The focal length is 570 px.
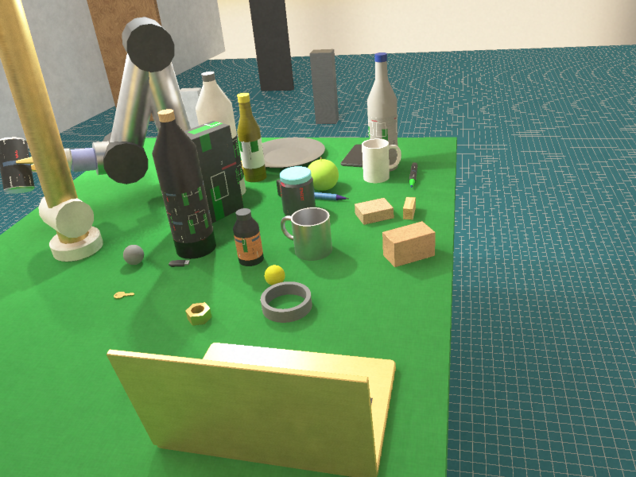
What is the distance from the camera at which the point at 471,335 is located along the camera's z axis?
193.8cm

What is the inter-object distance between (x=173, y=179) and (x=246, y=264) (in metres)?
0.224

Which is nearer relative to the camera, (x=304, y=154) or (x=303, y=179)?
(x=303, y=179)

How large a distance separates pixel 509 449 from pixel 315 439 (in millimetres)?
1042

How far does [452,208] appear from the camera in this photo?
1321mm

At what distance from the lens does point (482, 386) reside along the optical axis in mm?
1734

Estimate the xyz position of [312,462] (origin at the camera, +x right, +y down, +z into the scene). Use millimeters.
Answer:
(-7, 285, 726)

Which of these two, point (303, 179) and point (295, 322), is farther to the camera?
point (303, 179)

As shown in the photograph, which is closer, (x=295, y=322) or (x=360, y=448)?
(x=360, y=448)

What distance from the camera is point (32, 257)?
129.1 cm

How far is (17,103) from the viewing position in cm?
110.9

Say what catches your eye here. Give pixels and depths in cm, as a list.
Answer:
- bottle [250, 142]: 148.4 cm
- mug [310, 236]: 115.0 cm
- box [374, 211]: 128.5 cm
- can [14, 171]: 132.3 cm

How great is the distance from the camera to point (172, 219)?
3.885ft

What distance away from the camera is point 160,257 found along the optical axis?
48.95 inches

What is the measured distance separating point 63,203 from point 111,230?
0.178 meters

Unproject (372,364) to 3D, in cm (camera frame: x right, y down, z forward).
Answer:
(8.4, 19.5, 88.6)

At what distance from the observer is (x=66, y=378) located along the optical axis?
3.065 ft

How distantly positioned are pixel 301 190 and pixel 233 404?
698 millimetres
